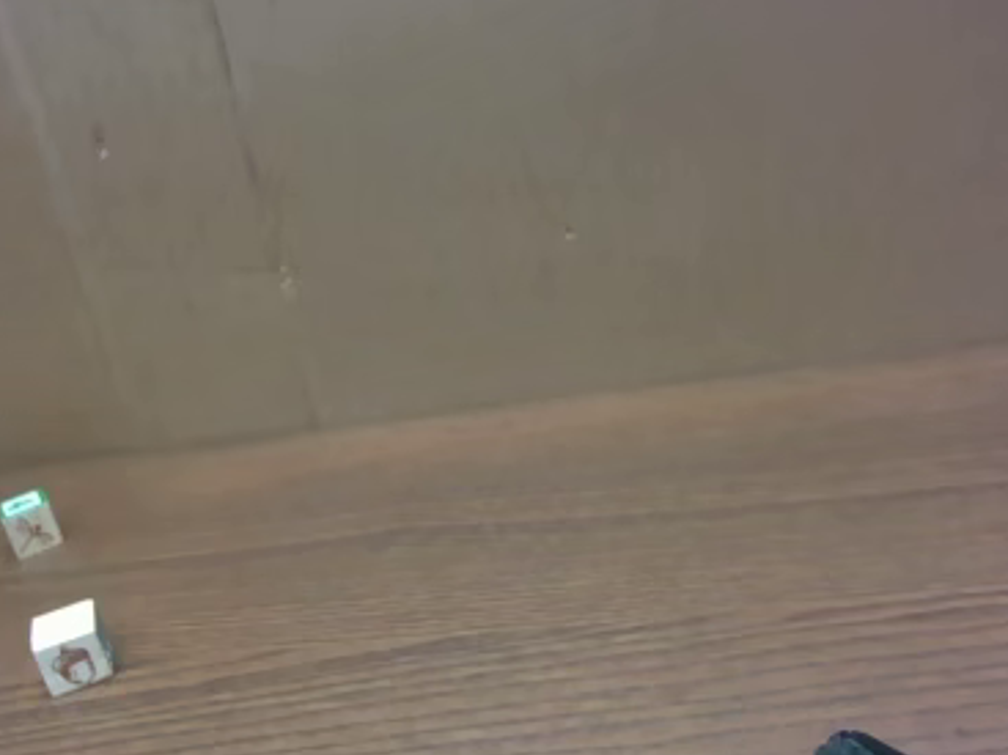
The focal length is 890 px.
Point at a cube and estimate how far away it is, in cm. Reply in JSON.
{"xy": [75, 657], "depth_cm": 42.1}
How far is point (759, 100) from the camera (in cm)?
51.8
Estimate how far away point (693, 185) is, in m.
0.55
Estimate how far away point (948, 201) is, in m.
0.53
